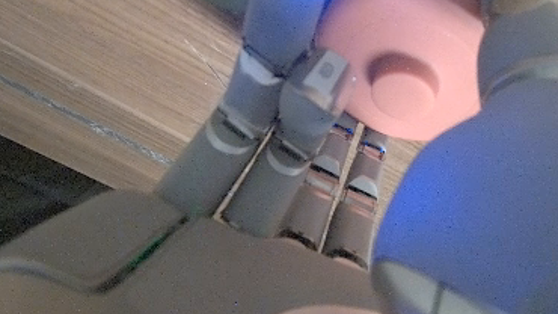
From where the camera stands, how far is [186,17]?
149 millimetres

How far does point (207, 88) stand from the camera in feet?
0.60

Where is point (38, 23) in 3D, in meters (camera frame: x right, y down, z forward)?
(-0.131, -0.068, 0.201)

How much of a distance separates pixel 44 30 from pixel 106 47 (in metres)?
0.04

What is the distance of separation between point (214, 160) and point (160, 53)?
0.10 metres

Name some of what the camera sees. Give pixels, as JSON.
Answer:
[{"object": "pink ring", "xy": [409, 49]}]

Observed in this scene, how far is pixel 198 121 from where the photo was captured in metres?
0.21

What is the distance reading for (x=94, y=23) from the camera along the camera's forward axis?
18.0 centimetres

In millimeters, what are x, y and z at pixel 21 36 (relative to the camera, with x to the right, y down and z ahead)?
(-153, -67, 221)

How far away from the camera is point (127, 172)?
341mm

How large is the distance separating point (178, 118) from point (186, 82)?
3.9cm

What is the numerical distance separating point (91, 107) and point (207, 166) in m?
0.21

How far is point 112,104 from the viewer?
0.795 ft

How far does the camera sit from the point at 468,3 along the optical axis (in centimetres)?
9.0

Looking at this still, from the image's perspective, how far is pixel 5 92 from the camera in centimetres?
30.3
